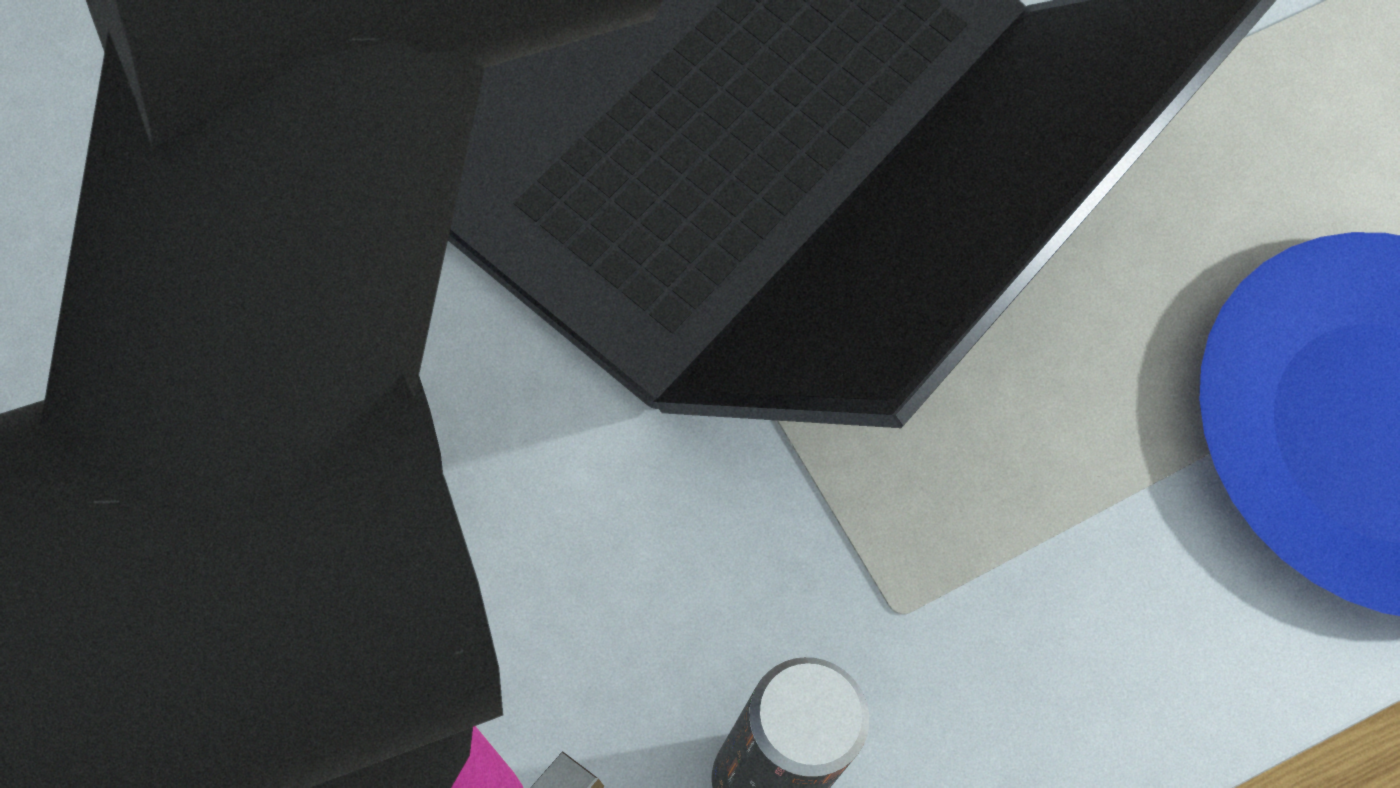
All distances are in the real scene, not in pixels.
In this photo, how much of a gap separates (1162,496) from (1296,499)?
0.071m

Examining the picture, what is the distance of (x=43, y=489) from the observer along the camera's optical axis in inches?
16.98

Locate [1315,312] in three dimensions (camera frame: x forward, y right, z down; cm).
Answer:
(120.4, 33.8, -4.5)

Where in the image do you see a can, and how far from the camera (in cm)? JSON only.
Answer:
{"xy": [795, 729], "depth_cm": 94.8}

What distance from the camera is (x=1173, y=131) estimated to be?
1247 millimetres

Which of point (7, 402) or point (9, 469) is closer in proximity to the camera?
point (9, 469)

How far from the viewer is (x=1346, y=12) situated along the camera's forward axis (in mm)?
1295

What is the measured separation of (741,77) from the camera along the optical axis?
121.2cm

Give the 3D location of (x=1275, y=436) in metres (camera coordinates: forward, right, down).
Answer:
(1.176, 0.309, 0.023)

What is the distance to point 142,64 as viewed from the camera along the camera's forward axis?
1.293 feet

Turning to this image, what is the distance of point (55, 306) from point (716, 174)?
0.353 m

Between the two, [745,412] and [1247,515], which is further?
[1247,515]

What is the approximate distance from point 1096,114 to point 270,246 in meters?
0.722

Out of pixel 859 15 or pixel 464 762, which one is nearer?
pixel 464 762

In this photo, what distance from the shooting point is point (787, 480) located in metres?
1.137

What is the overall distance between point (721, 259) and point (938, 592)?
21.1cm

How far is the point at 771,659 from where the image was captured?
1099mm

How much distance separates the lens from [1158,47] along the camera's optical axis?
109.5 cm
